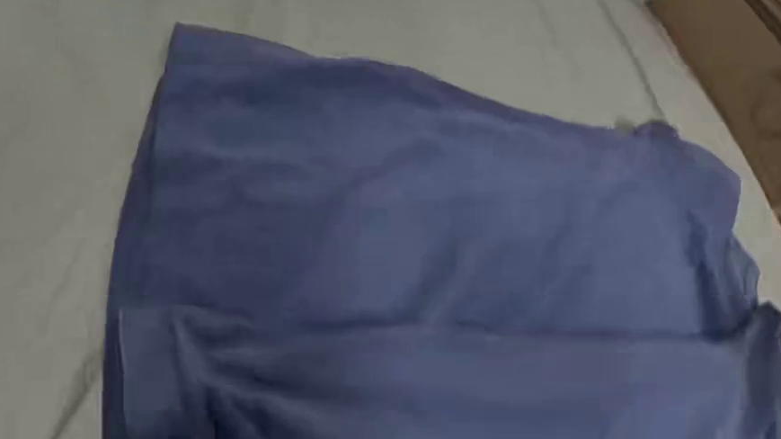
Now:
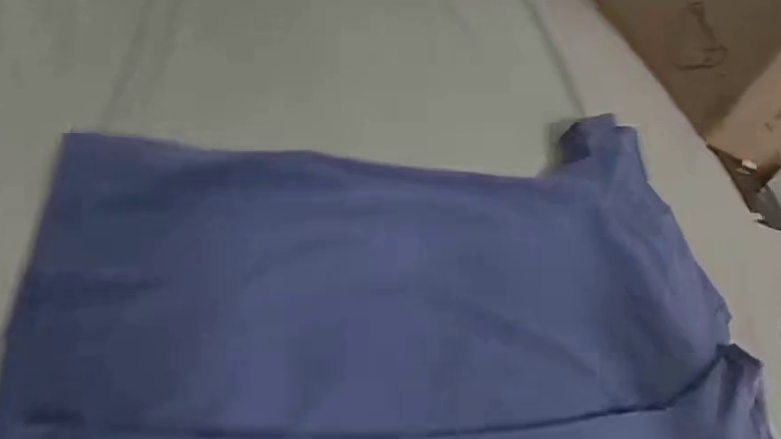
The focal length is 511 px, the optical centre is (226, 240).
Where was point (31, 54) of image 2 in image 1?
[102, 23]
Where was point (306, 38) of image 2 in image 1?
[424, 50]
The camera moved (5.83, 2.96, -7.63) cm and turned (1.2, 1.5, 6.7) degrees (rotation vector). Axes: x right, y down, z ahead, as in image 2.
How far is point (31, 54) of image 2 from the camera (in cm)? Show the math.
Same point in image 1: (102, 23)
Lens distortion: too large to triangulate
Depth by eye ≈ 40.0 cm
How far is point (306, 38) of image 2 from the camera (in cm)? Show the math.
Same point in image 1: (424, 50)
Lens distortion: too large to triangulate
Depth by eye ≈ 47.7 cm
